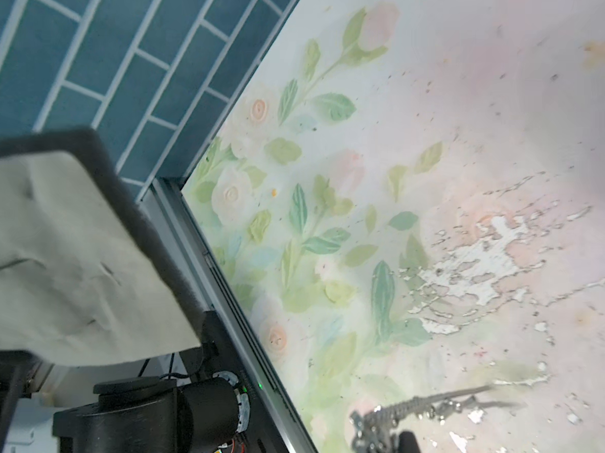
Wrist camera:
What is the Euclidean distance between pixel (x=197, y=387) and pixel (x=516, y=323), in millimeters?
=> About 284 mm
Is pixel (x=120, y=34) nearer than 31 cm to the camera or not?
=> No
